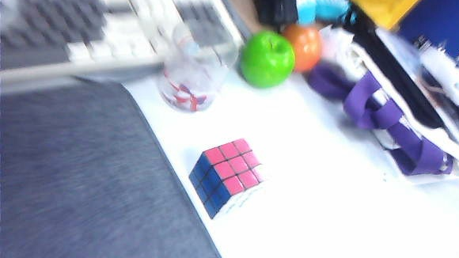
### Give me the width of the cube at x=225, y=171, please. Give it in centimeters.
7.5 cm

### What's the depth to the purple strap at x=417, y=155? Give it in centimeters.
54.4 cm

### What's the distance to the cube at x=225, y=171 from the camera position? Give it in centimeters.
36.1 cm

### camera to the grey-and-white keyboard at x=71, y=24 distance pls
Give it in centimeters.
40.6 cm

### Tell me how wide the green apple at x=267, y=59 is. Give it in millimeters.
76 mm

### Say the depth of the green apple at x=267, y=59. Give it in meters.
0.498 m

